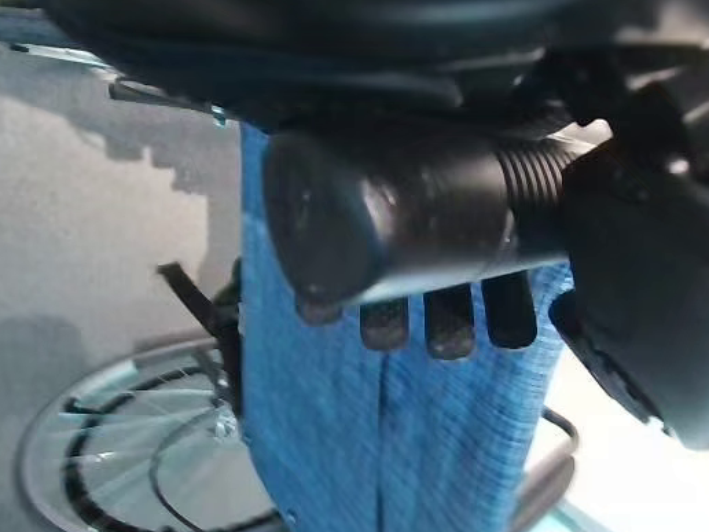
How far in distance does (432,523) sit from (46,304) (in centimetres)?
69.3

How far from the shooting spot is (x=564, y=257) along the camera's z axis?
86 mm

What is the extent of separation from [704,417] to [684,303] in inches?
0.77

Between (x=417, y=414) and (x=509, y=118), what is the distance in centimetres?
19.3

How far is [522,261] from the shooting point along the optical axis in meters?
0.08

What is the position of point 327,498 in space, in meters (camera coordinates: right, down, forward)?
(-0.019, 0.173, 0.313)

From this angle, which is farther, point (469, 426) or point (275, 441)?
point (275, 441)

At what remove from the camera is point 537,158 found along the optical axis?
0.248 ft

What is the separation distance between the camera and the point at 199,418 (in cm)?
68.7

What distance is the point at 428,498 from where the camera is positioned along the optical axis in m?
0.23

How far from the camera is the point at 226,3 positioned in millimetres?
47

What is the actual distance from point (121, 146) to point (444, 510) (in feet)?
2.31

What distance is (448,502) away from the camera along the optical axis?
0.709 feet

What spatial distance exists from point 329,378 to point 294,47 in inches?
10.43

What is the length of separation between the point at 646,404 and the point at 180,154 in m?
0.80

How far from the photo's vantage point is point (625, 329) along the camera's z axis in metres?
0.06

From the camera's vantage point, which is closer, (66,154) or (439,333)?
(439,333)

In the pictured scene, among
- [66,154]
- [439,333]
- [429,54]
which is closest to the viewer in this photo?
[429,54]

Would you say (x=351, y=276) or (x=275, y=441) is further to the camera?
(x=275, y=441)

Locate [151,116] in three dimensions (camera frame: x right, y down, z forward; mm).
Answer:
(-317, -237, 722)

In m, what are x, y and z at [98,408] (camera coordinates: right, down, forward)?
(-0.395, 0.224, 0.709)

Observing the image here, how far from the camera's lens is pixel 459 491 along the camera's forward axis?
21.0 centimetres

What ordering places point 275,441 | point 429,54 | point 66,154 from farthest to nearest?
point 66,154 > point 275,441 > point 429,54
